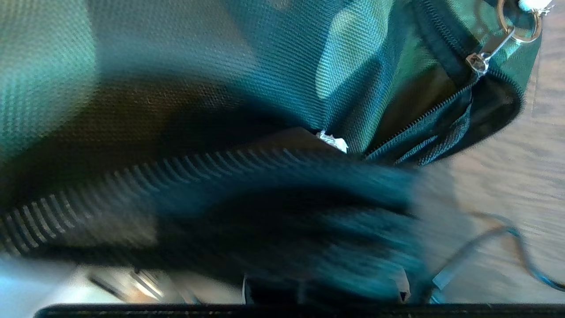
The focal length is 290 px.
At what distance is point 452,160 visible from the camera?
36.6cm

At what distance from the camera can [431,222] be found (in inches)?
17.72

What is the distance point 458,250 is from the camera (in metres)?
0.458

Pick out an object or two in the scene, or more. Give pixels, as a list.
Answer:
- zipper [423, 119]

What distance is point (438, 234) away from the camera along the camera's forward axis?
455mm
